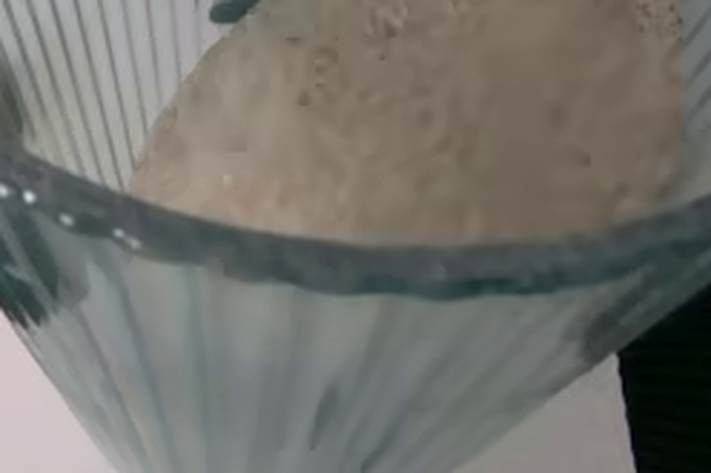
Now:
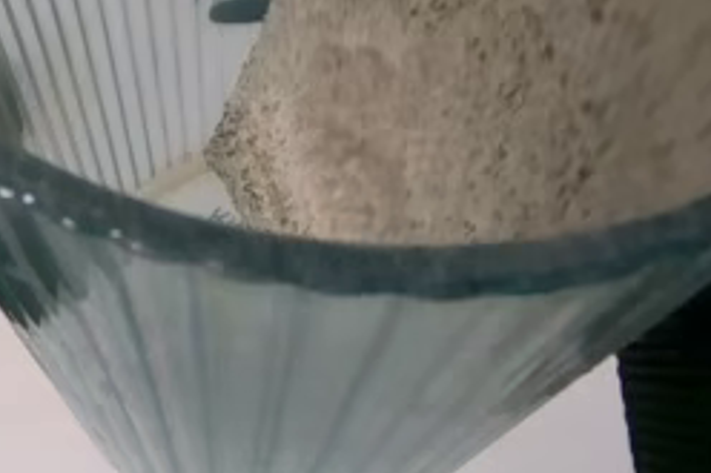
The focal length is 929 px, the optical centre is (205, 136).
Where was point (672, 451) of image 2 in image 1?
on the gripper
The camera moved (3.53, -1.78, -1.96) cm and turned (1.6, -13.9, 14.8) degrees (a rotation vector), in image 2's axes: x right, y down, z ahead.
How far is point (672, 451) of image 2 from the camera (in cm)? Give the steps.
In image 1: it moves with the camera, so can't triangulate
Depth ≈ 9.3 cm
